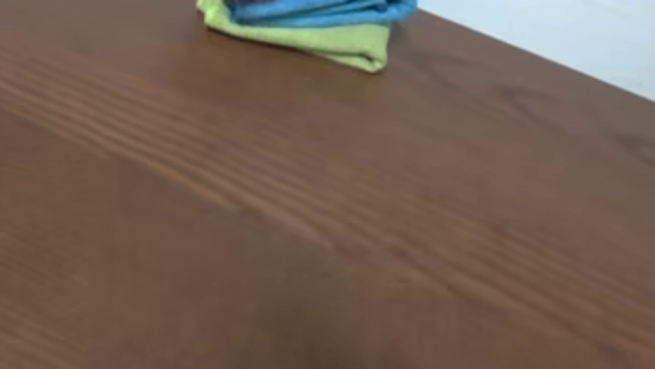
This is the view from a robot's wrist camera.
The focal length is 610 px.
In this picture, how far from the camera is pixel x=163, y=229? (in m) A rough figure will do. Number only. 0.32
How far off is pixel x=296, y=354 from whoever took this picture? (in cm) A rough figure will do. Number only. 29
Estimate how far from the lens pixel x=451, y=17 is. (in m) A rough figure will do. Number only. 0.64
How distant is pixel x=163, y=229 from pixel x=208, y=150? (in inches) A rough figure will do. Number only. 3
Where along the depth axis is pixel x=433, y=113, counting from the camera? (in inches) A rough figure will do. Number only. 19
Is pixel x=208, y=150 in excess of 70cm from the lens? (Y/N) N
